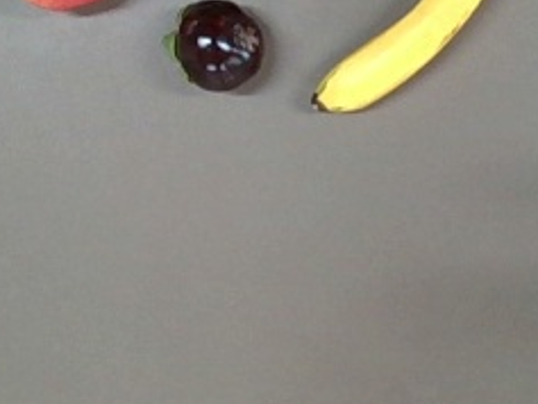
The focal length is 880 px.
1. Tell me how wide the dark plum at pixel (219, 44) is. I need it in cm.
roughly 5.7 cm
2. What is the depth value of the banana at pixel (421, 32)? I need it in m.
roughly 0.574 m
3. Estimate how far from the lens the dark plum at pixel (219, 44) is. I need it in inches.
roughly 22.5 in
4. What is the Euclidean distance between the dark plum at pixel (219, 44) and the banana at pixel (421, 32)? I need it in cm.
roughly 13.2 cm
